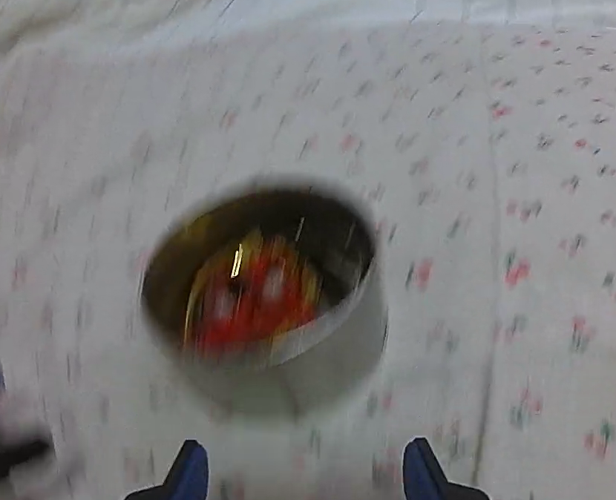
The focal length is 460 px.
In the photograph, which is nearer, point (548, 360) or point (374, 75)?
point (548, 360)

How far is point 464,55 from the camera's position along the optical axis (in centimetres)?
35.7

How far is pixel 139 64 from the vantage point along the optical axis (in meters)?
0.538

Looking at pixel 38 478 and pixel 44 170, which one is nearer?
pixel 38 478

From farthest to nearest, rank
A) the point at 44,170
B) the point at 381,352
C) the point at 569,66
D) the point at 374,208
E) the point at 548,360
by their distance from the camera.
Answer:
the point at 44,170 → the point at 569,66 → the point at 374,208 → the point at 381,352 → the point at 548,360

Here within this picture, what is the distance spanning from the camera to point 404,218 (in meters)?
0.241

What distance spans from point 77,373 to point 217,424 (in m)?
0.089

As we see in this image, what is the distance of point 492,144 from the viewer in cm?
27.0

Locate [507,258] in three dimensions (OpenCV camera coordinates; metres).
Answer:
(0.094, 0.001, 0.202)

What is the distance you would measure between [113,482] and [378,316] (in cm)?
13.5

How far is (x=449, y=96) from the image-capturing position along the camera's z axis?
0.322 m

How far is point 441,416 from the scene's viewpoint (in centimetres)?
15.6

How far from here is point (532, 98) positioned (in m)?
0.302

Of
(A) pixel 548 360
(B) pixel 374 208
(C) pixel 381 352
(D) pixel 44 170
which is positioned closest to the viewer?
(A) pixel 548 360

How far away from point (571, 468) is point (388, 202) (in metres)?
0.167

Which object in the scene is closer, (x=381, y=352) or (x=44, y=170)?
(x=381, y=352)

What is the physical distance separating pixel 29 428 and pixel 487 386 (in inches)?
8.87

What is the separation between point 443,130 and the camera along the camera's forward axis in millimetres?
292

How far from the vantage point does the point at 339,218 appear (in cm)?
20.1

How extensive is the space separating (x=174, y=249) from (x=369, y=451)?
0.122 metres

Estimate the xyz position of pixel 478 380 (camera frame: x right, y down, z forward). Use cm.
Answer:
(6.5, 4.8, 16.0)

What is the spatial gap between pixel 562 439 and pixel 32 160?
18.25 inches

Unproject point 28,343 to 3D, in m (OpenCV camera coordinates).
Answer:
(-0.173, 0.050, 0.241)
